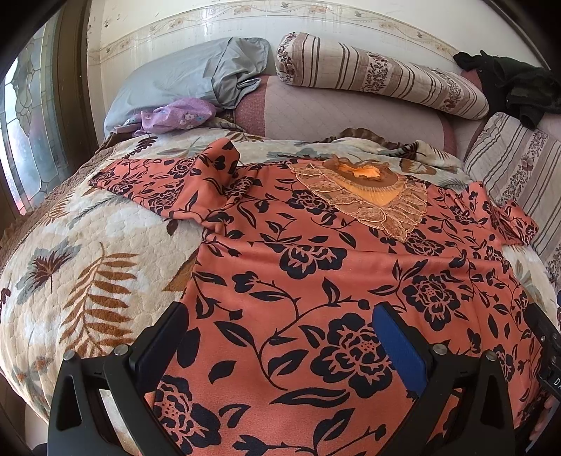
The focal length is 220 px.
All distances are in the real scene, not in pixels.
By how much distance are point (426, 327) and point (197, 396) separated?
19.4cm

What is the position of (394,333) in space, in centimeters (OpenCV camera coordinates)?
(5.2, 4.2, 8.2)

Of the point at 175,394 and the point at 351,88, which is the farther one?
the point at 351,88

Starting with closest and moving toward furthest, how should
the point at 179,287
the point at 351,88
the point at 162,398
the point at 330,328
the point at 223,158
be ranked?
the point at 162,398 → the point at 330,328 → the point at 179,287 → the point at 223,158 → the point at 351,88

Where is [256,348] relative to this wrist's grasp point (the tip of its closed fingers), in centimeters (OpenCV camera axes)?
(-1.7, 4.5, 1.5)

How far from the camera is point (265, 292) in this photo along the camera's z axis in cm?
18.5

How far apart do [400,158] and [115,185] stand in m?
0.693

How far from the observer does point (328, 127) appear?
55.7 centimetres

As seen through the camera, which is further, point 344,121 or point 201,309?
point 344,121

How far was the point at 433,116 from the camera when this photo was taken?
0.520 m

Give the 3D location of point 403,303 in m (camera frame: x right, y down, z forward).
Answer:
(0.113, 0.057, 0.168)

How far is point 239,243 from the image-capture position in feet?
0.695

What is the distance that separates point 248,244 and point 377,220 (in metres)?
0.189

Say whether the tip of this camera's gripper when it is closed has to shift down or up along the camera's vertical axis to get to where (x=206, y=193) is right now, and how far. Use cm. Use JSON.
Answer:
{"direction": "up", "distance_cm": 9.5}

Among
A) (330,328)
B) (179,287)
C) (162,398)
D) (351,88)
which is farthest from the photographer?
(351,88)

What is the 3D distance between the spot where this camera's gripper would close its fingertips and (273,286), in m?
0.061

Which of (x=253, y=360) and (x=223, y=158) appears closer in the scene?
(x=253, y=360)

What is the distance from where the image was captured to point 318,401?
11.0cm

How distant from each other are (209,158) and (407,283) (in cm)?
30.9

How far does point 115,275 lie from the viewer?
185 millimetres

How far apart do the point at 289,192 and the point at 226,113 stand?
47.4cm

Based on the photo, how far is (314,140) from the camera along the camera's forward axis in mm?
583

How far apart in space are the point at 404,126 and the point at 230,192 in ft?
1.966

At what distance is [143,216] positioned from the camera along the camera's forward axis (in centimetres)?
27.0

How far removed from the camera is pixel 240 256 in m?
0.210

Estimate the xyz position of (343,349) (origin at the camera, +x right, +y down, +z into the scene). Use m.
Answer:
(0.048, 0.081, 0.143)

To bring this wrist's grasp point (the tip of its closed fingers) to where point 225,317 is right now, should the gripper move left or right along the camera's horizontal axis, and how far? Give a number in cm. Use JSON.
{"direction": "left", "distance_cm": 4.4}
